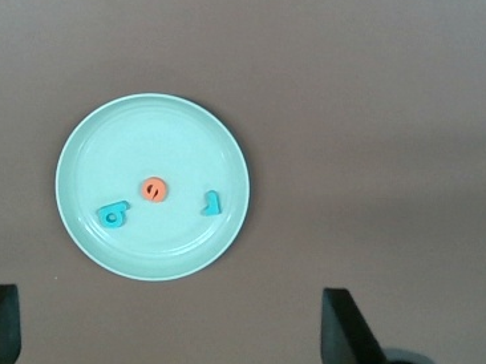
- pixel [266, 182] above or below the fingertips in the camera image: above
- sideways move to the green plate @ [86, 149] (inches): 4 to the left
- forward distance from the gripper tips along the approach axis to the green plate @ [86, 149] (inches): 15
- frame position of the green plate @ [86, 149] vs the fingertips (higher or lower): higher
